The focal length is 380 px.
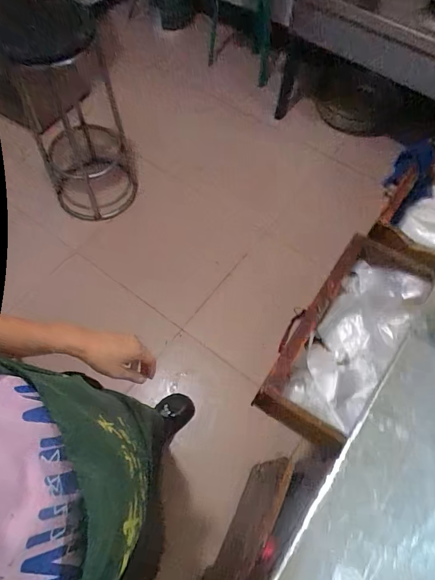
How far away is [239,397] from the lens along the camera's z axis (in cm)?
137.1

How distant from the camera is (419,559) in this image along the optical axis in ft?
1.583

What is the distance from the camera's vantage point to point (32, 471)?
0.812 ft

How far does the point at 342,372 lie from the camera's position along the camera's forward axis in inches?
28.58

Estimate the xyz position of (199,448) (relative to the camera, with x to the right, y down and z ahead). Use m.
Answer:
(-0.064, 0.547, 1.284)

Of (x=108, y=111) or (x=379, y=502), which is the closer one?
(x=379, y=502)

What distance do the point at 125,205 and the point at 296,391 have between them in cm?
135.3

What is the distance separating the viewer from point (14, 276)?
1.688 m

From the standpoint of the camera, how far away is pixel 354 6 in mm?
1647

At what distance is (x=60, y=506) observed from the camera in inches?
10.11

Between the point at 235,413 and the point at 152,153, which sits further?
the point at 152,153

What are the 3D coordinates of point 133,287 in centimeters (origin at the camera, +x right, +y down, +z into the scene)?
(-36.2, -1.0, 162.6)

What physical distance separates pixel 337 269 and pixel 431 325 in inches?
8.57

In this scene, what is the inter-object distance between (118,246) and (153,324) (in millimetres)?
485

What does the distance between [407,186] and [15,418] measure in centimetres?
93.1

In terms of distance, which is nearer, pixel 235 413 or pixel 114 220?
pixel 235 413

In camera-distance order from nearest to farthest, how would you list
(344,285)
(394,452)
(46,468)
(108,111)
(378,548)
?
(46,468)
(378,548)
(394,452)
(344,285)
(108,111)

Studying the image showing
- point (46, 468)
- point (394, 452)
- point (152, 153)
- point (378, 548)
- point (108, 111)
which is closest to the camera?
point (46, 468)

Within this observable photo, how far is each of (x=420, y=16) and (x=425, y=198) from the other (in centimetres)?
104.3

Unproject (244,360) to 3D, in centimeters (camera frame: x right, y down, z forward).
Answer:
(10.4, 26.9, 142.7)

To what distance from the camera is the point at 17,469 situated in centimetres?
23.8

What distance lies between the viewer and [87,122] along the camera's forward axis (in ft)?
5.498

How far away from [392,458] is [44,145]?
5.806ft
